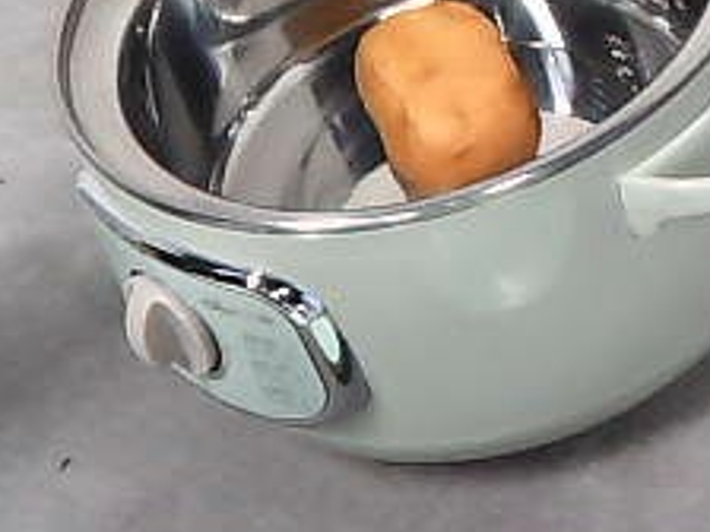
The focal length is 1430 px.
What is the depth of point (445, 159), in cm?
47.8
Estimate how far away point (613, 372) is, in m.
0.453
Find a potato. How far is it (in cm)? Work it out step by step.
Location: (445, 99)
Opposite edges: (373, 123), (518, 65)
Size in the image = sqrt((518 - 373)**2 + (123 - 65)**2) = 156 px
Physical size ~ 5.4 cm
Depth = focal length * physical size / size in the image = 1430 * 5.4 / 156 = 49.5 cm
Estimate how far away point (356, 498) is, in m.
0.501
